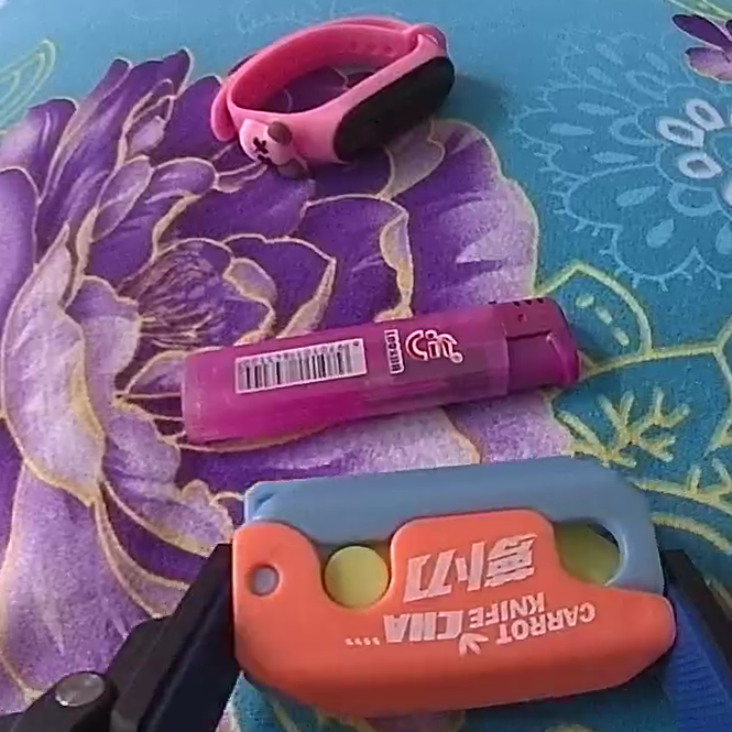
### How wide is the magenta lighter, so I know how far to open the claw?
1.9cm

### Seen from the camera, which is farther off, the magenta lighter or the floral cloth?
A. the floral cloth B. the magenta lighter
A

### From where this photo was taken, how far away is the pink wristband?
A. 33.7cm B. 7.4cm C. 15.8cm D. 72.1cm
C

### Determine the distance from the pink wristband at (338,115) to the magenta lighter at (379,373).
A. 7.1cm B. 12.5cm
A

